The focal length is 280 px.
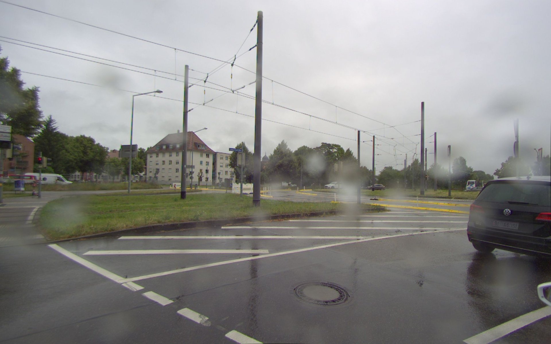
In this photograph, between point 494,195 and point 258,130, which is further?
point 258,130

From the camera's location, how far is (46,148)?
77.5 m

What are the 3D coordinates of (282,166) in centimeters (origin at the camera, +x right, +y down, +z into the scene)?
(124, -191, 7159)

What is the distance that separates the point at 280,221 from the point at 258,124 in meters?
5.06

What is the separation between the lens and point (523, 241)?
4.50 meters

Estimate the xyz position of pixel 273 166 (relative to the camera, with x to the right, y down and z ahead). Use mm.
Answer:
(-944, -1773, 71455)

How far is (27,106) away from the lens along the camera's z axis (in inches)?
887

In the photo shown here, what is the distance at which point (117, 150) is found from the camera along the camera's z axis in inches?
1141

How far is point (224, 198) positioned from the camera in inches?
715

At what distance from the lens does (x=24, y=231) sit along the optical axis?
675 cm

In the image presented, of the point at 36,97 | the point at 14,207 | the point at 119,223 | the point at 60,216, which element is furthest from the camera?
the point at 36,97

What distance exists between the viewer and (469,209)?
5149 millimetres

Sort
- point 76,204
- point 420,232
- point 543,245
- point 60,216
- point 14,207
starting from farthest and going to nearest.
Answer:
point 76,204 → point 14,207 → point 60,216 → point 420,232 → point 543,245

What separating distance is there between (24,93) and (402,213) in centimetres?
2984

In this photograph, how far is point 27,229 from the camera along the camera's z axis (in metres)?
6.84

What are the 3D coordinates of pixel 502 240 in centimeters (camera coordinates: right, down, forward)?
(374, 106, 470)

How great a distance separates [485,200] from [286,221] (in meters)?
5.56

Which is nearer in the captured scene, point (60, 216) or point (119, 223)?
point (119, 223)

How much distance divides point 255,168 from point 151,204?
5734 mm

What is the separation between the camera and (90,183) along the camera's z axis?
118 feet

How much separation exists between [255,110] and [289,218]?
17.6 feet

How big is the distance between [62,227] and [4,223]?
3.22 m

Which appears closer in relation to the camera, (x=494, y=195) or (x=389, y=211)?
(x=494, y=195)
